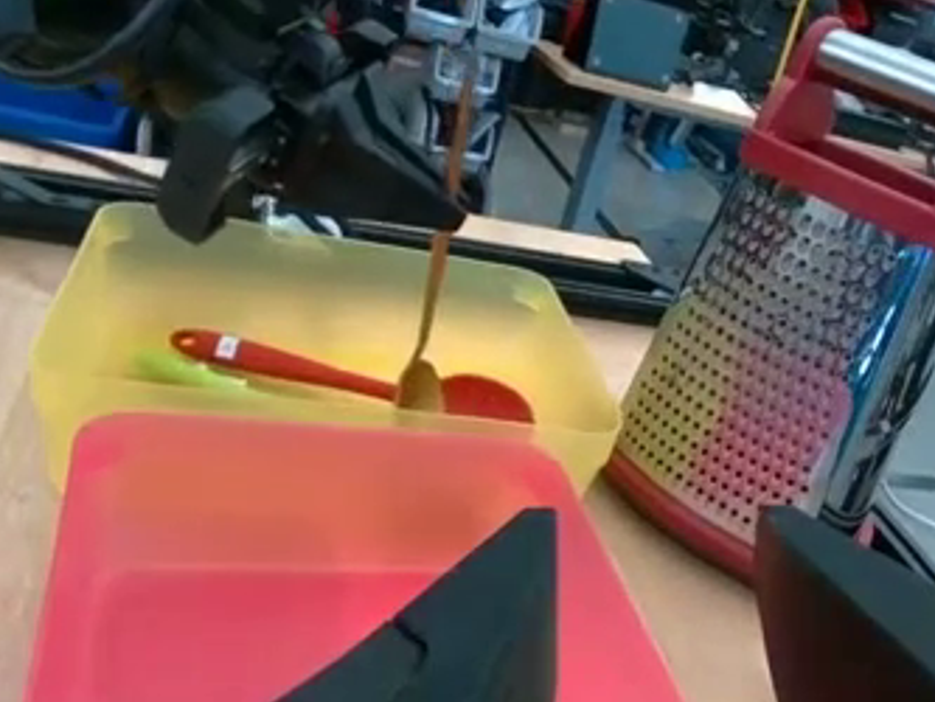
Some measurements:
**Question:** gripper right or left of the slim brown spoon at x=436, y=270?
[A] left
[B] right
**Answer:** [B] right

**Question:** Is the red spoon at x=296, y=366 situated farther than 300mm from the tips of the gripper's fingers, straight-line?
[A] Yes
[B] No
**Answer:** [A] Yes

